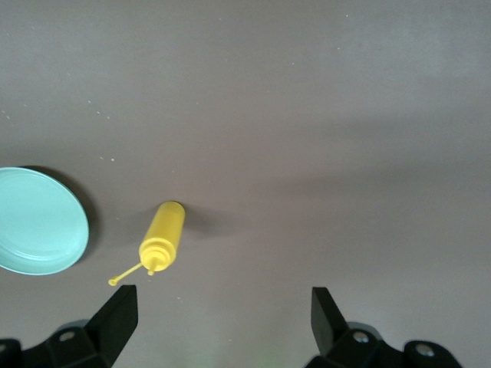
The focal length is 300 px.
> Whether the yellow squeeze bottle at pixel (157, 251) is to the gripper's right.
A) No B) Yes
A) No
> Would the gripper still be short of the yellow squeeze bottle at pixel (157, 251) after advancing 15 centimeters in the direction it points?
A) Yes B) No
A) Yes
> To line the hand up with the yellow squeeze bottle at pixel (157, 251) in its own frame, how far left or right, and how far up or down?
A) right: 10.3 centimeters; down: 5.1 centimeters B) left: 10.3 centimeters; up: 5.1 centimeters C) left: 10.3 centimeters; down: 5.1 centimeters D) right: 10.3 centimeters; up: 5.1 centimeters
C) left: 10.3 centimeters; down: 5.1 centimeters
